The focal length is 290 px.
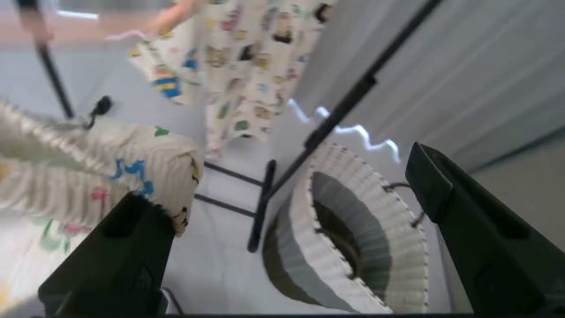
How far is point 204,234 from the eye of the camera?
3.483 feet

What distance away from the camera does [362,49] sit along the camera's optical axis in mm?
1187

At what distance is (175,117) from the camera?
1.250m

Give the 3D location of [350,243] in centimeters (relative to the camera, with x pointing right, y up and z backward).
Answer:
(26.6, -32.7, -110.3)

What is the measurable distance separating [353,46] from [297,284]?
3.086 feet

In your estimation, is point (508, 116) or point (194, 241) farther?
point (508, 116)

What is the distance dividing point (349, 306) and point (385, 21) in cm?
99.4

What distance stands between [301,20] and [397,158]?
130.5cm

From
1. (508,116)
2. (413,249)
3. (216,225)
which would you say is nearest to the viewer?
(413,249)

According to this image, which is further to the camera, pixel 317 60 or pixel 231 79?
pixel 317 60

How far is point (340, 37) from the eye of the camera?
3.787 feet

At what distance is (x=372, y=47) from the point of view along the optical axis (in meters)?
1.174

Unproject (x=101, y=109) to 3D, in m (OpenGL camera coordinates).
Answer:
(-0.708, 0.196, -1.119)

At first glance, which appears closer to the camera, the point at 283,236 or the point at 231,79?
the point at 231,79

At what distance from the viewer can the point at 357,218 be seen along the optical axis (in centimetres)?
105.1

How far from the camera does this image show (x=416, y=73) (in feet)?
4.140

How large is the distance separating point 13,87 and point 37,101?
0.320ft

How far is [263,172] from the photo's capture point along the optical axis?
127.9cm

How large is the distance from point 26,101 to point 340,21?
122.3cm

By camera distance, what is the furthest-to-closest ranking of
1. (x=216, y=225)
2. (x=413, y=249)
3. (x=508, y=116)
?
(x=508, y=116) → (x=216, y=225) → (x=413, y=249)

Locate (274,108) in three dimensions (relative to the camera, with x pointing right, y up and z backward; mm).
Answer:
(-17, 138, -782)

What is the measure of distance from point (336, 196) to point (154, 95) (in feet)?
2.949

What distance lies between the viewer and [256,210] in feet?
3.872
